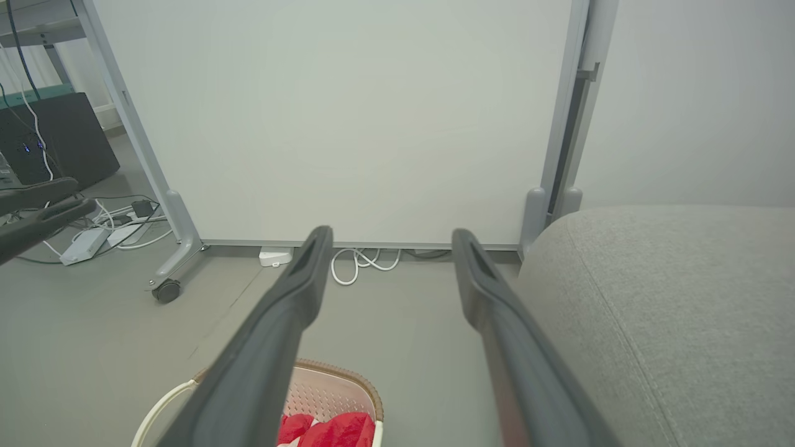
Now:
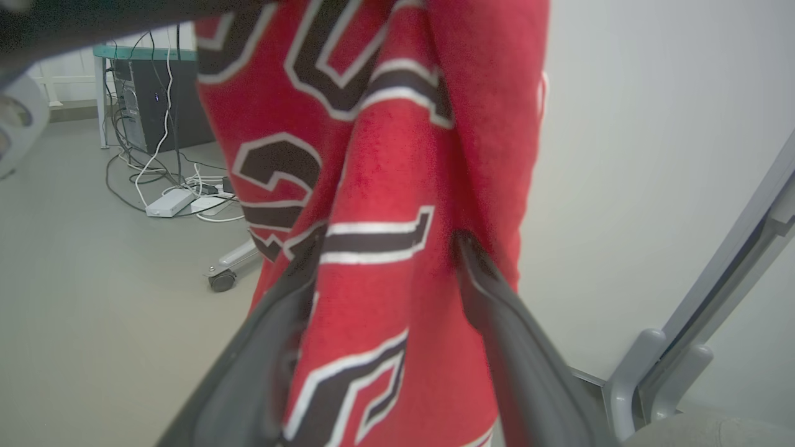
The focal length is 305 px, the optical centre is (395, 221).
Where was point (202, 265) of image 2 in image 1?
[139, 283]
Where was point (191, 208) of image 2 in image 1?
[109, 243]
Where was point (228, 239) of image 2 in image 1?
[160, 254]
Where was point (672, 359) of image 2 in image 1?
[557, 207]
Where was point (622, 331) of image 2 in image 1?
[514, 199]
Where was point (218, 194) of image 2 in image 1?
[133, 220]
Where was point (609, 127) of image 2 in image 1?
[443, 33]
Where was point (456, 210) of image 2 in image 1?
moved
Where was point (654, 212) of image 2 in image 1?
[500, 93]
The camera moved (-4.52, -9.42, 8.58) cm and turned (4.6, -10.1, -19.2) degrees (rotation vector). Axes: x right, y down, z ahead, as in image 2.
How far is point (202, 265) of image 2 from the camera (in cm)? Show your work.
In image 1: (139, 283)
Lens distortion: too large to triangulate
Estimated depth ≈ 88.4 cm
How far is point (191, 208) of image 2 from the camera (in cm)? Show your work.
In image 1: (109, 243)
Lens distortion: too large to triangulate
Estimated depth ≈ 115.4 cm
